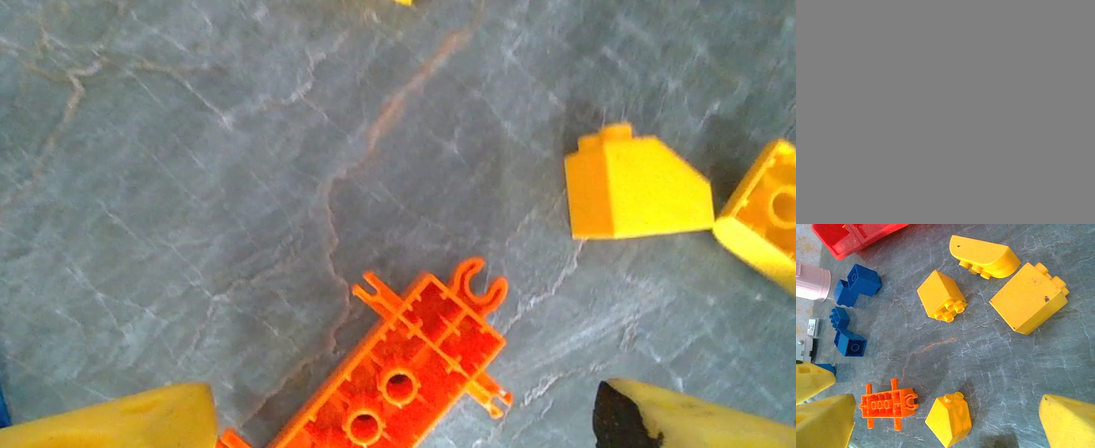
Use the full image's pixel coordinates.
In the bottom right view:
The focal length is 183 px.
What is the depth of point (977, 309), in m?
0.185
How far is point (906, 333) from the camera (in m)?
0.253
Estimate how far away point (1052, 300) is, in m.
0.116
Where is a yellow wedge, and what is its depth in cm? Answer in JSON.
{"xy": [949, 417], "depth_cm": 15.6}
